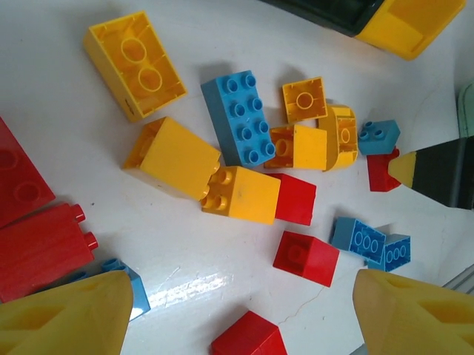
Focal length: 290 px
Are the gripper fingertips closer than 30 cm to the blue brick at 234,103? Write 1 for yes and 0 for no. 1
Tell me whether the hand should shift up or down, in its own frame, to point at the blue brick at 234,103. up
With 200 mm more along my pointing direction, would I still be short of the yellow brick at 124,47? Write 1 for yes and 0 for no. 0
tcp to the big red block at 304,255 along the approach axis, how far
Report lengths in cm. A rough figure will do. 11 cm
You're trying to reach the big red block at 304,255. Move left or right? right
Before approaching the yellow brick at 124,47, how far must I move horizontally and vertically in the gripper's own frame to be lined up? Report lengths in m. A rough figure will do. left: 0.06 m, up: 0.07 m
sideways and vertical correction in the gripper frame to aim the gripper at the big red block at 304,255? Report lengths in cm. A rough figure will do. right: 5 cm, down: 8 cm
